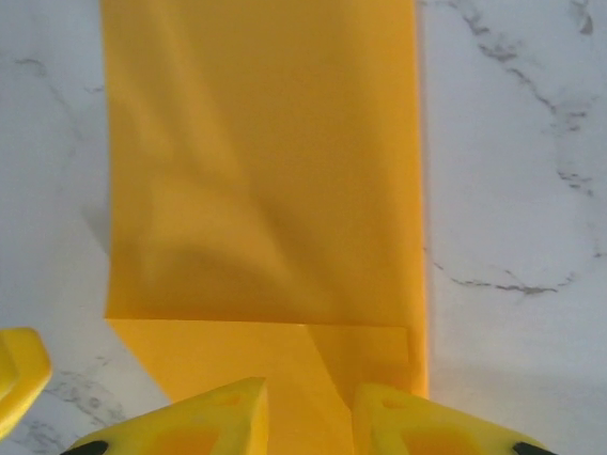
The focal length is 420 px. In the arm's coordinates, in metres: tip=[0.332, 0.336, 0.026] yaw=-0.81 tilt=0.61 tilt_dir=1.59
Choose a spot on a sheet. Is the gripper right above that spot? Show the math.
Sheet: pixel (263, 161)
Where the gripper would land: (331, 386)
Offset right in the image: about -0.019 m
Offset up in the image: about 0.055 m
Image right, in the arm's axes = (cos(yaw), sin(yaw)) = (cos(-0.81), sin(-0.81)) = (0.689, -0.724)
Image up, in the arm's axes = (-sin(yaw), cos(yaw)) = (0.724, 0.689)
Move = offset right * image right + offset up * image up = -0.019 * (0.689, -0.724) + 0.055 * (0.724, 0.689) = (0.027, 0.052) m
Goal = tip + move = (0.332, 0.336) + (0.027, 0.052) = (0.359, 0.388) m
Length of the move = sqrt(0.027^2 + 0.052^2) = 0.059 m
Lined up (within 0.02 m)? 0.059 >= 0.02, so no
